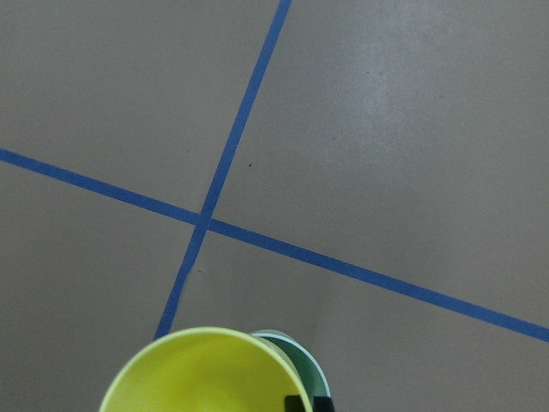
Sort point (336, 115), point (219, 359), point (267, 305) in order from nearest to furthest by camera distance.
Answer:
point (219, 359) → point (267, 305) → point (336, 115)

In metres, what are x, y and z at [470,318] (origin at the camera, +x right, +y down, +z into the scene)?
(0.156, 0.091, 0.315)

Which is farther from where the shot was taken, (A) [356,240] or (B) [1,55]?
(B) [1,55]

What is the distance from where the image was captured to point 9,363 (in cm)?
31.0

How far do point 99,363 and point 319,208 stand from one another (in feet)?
0.701

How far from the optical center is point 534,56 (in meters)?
0.345

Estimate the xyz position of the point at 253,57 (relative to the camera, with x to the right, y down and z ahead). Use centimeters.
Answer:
(-1.9, -12.8, 34.6)

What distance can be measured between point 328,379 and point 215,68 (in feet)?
0.898

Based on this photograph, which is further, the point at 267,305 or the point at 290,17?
the point at 290,17

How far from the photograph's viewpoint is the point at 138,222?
32.5 centimetres

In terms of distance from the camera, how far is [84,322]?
1.031 ft

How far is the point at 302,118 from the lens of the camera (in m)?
0.338

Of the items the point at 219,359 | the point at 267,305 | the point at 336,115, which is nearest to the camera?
the point at 219,359

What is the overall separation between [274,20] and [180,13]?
84mm

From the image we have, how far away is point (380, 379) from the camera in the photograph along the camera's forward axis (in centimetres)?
30.9

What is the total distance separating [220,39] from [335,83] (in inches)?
4.25

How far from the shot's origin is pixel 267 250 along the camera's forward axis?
12.69 inches

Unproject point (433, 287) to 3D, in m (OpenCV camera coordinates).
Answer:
(0.128, 0.066, 0.318)

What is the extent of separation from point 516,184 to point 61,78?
398 millimetres

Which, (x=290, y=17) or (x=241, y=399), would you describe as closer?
(x=241, y=399)

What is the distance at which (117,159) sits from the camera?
0.333 m

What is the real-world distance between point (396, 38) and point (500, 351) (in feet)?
0.899

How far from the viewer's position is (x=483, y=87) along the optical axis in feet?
1.118
